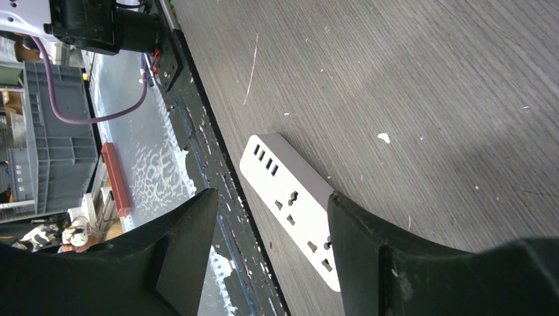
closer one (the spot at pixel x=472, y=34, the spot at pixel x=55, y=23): The spot at pixel x=472, y=34
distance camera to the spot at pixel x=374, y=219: 10.0 cm
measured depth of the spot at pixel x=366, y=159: 22.6 cm
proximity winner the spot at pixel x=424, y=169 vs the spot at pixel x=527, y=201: The spot at pixel x=527, y=201
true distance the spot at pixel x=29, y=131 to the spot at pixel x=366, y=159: 114.0 cm
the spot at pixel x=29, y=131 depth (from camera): 93.4 cm
